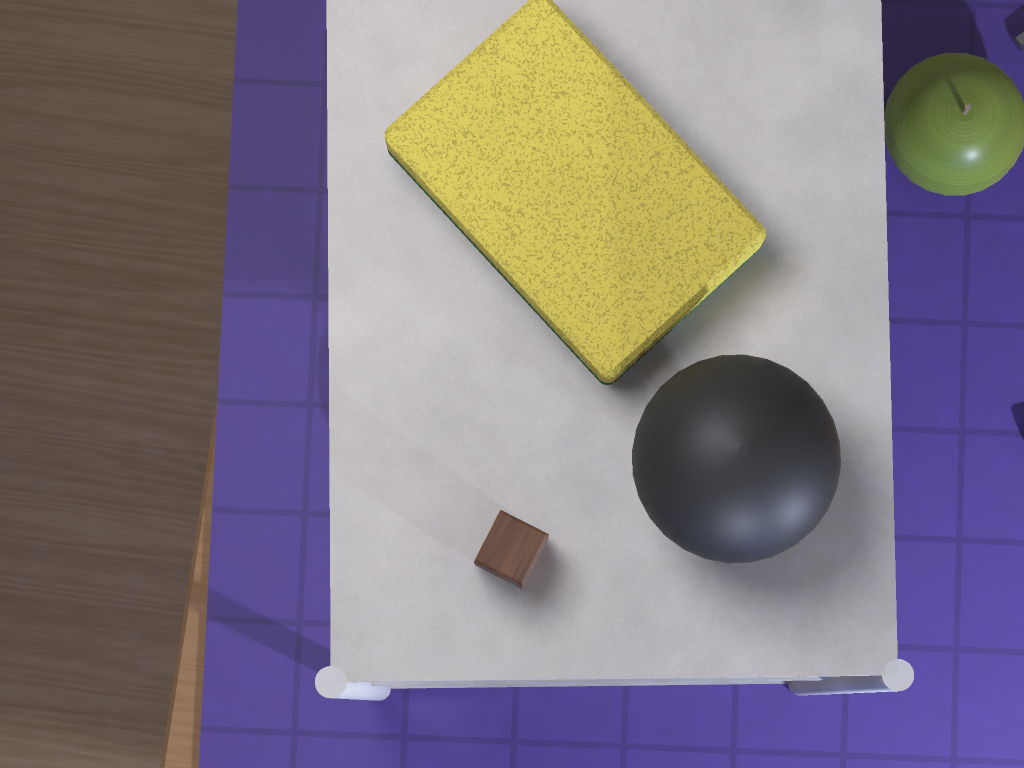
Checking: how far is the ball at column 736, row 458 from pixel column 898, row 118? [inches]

I'd say 16.9 in.

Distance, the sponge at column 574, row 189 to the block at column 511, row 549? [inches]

Looks like 4.7 in.

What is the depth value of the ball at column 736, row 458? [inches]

37.8 in, roughly.

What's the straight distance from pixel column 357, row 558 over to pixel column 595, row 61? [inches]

Looks like 7.1 in.

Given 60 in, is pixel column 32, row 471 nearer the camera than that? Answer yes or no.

no

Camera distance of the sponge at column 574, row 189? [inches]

39.8 in.

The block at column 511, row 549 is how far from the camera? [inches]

39.3 in or so.

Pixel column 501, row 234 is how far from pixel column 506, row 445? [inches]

~2.8 in

